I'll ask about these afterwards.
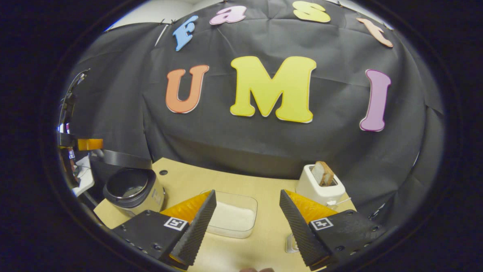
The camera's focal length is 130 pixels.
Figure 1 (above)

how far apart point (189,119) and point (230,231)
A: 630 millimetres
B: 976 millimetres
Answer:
A
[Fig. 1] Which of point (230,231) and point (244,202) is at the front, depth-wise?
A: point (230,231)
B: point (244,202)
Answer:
A
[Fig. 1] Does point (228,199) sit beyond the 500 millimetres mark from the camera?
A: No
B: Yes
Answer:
A
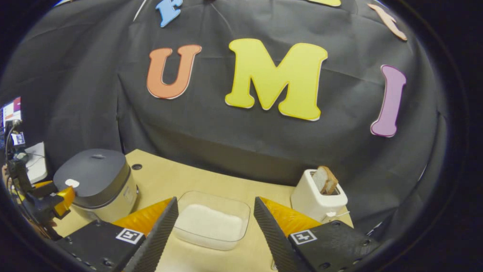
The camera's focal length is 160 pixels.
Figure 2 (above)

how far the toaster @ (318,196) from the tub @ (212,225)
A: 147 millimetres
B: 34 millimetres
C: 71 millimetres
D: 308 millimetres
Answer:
D
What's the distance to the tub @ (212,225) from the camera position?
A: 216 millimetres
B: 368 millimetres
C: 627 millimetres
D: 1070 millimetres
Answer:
B
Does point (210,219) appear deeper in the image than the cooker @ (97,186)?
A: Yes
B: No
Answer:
A
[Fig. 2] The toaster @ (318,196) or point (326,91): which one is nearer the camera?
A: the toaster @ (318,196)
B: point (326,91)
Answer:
A
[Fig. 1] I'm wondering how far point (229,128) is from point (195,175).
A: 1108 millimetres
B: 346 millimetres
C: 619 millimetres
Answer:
B
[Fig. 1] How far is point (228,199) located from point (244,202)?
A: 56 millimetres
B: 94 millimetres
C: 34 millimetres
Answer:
A
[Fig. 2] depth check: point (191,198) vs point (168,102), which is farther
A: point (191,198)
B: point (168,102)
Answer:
B
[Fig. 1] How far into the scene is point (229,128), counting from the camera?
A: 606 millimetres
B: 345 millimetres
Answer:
A
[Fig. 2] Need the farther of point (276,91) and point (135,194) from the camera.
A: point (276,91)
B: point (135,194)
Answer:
A
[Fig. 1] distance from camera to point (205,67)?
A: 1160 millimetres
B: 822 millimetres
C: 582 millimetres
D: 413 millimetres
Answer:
C
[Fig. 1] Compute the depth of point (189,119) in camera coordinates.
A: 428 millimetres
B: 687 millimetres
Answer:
B
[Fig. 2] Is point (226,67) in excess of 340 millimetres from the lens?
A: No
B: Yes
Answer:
B
